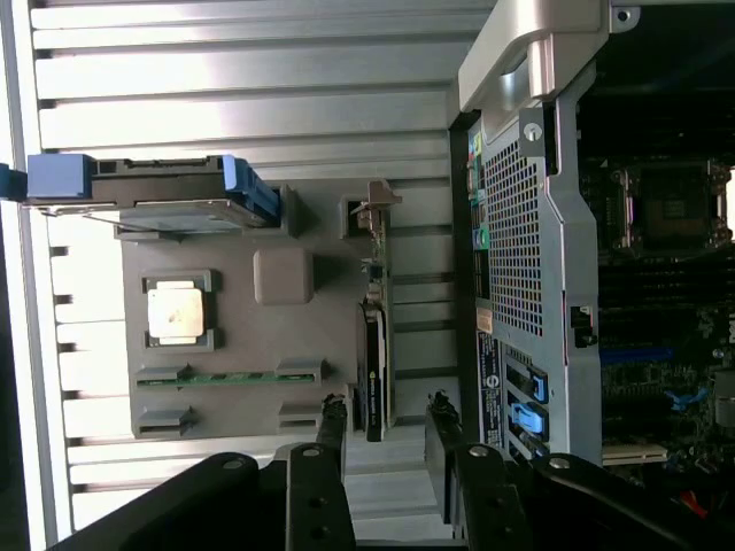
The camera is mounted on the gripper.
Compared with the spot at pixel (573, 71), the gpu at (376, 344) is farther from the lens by 86 millimeters.
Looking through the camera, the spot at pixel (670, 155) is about 359 millimeters away.
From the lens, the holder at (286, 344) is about 369 millimeters away.
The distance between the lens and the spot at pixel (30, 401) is 371 millimeters.
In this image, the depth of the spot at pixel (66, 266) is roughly 368 millimeters.
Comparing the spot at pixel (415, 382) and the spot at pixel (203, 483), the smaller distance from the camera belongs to the spot at pixel (203, 483).
